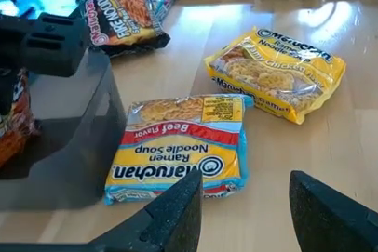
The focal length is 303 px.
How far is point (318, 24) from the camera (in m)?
0.452
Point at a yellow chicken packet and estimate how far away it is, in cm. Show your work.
Location: (277, 69)
Endpoints: (222, 49), (330, 96)
Span in the image = sqrt((330 - 222)^2 + (96 - 49)^2) = 118 px
True span ≈ 13.7 cm
Distance from the camera = focal length * true span / span in the image = 303 * 13.7 / 118 = 35.2 cm
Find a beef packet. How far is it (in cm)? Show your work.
Location: (180, 145)
Endpoints: (117, 151), (247, 143)
Span in the image = sqrt((247 - 117)^2 + (151 - 143)^2) = 130 px
True span ≈ 12.3 cm
Distance from the camera = focal length * true span / span in the image = 303 * 12.3 / 130 = 28.7 cm
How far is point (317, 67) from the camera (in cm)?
33.2
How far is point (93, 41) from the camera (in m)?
0.438
